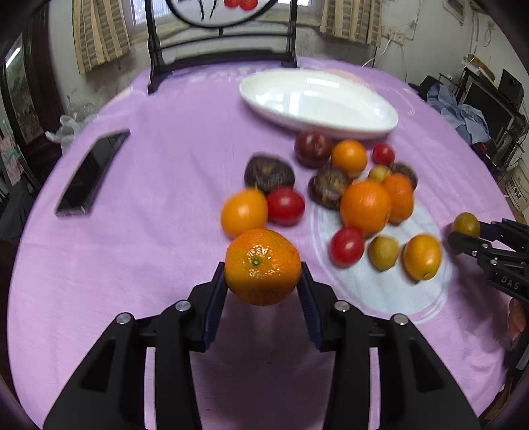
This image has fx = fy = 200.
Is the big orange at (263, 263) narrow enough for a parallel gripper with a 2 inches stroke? yes
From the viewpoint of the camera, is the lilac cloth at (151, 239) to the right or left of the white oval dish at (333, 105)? left
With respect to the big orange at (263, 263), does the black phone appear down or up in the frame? up
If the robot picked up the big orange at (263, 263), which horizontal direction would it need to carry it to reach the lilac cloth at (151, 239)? left
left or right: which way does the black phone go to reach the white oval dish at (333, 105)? right
